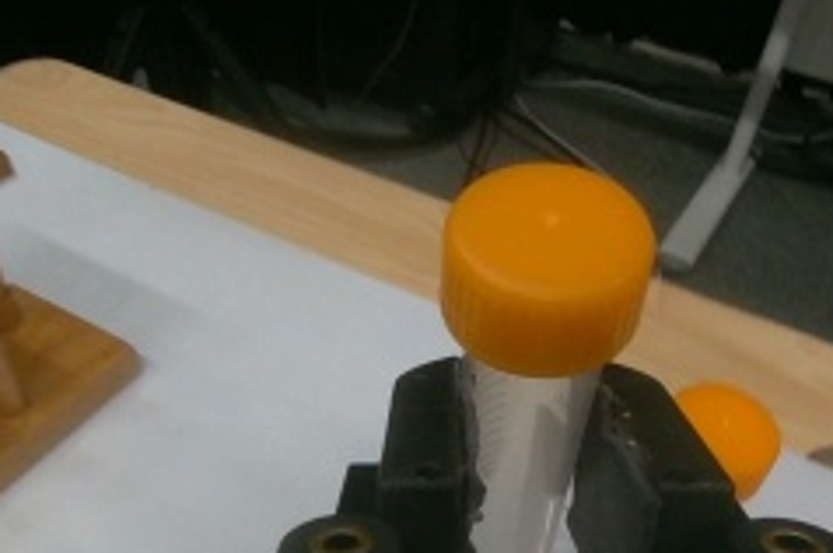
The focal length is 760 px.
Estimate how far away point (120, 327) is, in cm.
31.2
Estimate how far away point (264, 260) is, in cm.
34.7
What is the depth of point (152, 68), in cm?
142.8
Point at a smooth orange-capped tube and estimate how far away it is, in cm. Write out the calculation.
Position in the image: (547, 232)
Edges: (549, 166), (549, 376)
Span in the image = 376 - 166 = 210 px
Physical span ~ 1.8 cm
Distance from the camera = focal length * physical span / span in the image = 760 * 1.8 / 210 = 6.5 cm
